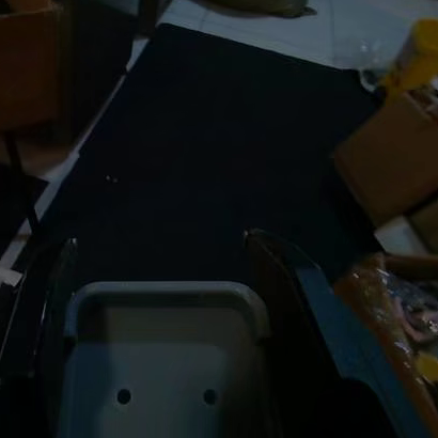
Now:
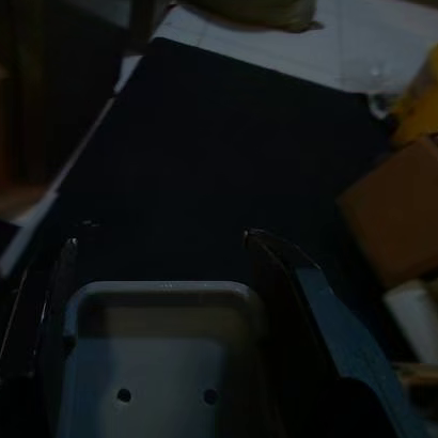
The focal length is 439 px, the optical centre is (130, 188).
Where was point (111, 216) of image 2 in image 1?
[130, 172]
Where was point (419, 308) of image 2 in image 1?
[404, 238]
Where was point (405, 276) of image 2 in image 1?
[391, 212]
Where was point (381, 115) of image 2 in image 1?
[371, 88]
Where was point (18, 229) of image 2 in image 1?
[47, 183]
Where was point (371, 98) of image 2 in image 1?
[361, 73]
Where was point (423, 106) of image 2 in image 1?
[407, 75]
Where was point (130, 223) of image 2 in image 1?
[147, 178]
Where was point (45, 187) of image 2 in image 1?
[69, 149]
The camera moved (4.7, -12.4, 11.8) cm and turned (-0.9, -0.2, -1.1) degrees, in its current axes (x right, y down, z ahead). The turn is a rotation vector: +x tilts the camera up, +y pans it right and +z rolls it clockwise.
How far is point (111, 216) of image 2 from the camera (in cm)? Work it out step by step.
In image 1: (130, 172)
Lens distortion: small
Corrected for the turn = (130, 172) rotated by (0.9, 0.2, 1.1) degrees = (132, 165)
Disparity in y = 165 - 216 = -51 px
Pixels from centre = 165 - 188 = -23 px
Depth = (focal length × move down - pixels from centre × move ahead) / disparity = (439 × (-12.4) - (-23) × 11.8) / (-51) = (-5443.6 - (-271.4)) / (-51) = -5172.2 / (-51) = 101.4 cm
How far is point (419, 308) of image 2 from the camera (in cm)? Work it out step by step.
In image 1: (404, 238)
Lens distortion: small
Corrected for the turn = (404, 238) rotated by (0.9, 0.2, 1.1) degrees = (405, 236)
Disparity in y = 236 - 308 = -72 px
Pixels from centre = 236 - 188 = 48 px
Depth = (focal length × move down - pixels from centre × move ahead) / disparity = (439 × (-12.4) - 48 × 11.8) / (-72) = (-5443.6 - 566.4) / (-72) = -6010 / (-72) = 83.5 cm
